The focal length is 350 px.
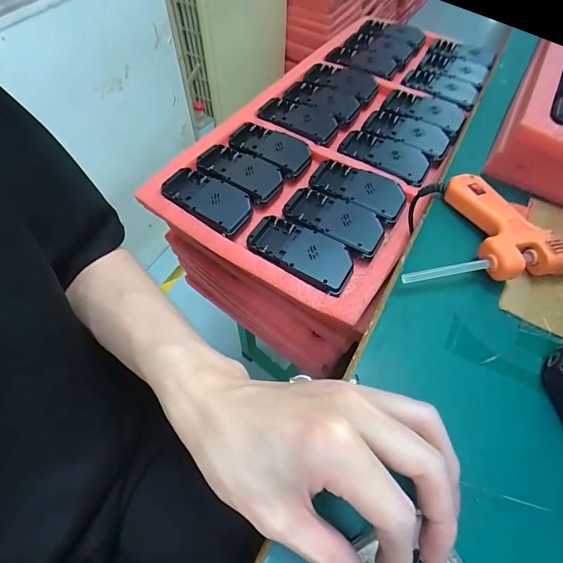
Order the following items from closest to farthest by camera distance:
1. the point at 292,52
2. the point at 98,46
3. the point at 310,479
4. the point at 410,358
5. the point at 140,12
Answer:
the point at 310,479, the point at 410,358, the point at 140,12, the point at 98,46, the point at 292,52

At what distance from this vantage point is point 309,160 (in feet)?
1.487

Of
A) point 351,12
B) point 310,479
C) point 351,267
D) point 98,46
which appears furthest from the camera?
point 351,12

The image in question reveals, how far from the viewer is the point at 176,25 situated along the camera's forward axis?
1.038 m

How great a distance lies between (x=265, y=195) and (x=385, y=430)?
0.306 m

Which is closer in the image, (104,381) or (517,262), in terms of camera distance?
(517,262)

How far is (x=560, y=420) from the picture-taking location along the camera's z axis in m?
0.235

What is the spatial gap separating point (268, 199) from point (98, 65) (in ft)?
3.003

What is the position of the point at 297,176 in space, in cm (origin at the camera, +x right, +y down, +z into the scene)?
(2.1, -13.4, 44.4)

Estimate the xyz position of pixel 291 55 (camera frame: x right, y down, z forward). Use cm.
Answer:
(4.3, -101.1, 156.0)

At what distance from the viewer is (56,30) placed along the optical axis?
0.959 m

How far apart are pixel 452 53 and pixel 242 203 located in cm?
47.8

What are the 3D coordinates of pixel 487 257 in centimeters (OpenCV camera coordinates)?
(16.4, -1.9, 27.8)

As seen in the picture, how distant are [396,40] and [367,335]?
0.615 metres

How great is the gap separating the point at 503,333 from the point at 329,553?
201 mm

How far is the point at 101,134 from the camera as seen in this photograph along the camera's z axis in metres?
1.116

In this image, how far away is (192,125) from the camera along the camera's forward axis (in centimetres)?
101.9

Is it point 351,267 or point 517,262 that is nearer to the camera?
point 517,262

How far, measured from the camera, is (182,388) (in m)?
0.203

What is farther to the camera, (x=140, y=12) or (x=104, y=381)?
(x=140, y=12)

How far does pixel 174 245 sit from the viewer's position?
1.722 ft

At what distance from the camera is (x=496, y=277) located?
10.90 inches

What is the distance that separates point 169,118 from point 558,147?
97.1 cm
